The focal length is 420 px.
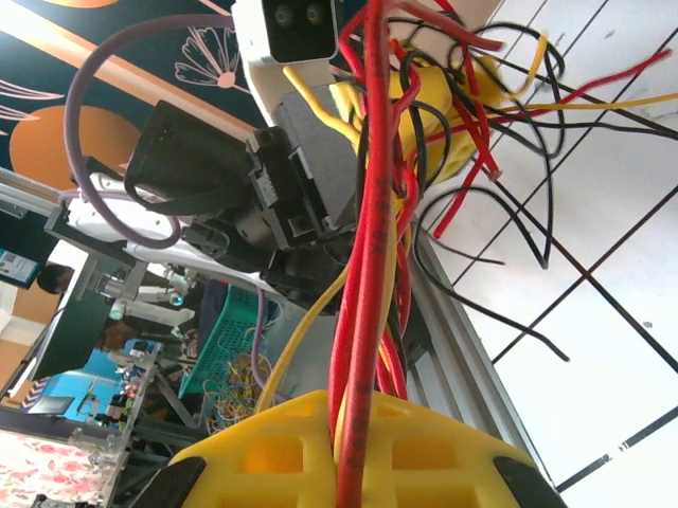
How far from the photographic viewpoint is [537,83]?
413 mm

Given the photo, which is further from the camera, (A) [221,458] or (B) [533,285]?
(B) [533,285]

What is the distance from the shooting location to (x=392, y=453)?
7.0 cm

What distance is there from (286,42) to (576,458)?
285mm

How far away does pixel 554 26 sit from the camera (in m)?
0.425

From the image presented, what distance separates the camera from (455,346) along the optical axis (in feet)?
1.230

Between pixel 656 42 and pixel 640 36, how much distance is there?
20 mm

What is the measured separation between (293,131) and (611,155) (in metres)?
0.253

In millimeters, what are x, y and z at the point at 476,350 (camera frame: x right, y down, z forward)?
(116, 78, 351)

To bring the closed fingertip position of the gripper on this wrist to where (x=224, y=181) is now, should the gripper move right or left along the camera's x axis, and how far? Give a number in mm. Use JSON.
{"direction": "left", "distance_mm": 74}

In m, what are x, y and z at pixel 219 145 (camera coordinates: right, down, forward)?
(-0.074, -0.070, 0.259)

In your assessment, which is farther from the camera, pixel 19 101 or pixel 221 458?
pixel 19 101

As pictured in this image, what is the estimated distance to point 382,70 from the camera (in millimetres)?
72

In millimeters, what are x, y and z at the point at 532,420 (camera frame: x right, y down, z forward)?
(131, 110, 282)

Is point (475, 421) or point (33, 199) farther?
point (33, 199)

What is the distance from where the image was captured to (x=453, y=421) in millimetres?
74

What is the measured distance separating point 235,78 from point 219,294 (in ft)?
1.477

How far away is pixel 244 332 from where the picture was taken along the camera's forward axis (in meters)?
0.855

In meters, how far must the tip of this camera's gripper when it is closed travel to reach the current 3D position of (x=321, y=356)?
0.518

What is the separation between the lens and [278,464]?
7.2 centimetres

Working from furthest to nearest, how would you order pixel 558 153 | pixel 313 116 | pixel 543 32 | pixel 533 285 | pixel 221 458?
pixel 543 32
pixel 558 153
pixel 533 285
pixel 313 116
pixel 221 458

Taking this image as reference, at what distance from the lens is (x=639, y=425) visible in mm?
225

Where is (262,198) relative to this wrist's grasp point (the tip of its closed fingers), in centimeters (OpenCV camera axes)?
(-3.9, -6.3, 10.9)

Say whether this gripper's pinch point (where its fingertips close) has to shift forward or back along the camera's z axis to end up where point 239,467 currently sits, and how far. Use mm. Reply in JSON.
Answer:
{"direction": "back", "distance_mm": 30}

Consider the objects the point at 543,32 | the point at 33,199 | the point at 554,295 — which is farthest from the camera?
the point at 33,199

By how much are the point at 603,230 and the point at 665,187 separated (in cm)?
4.3

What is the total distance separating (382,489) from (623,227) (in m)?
0.292
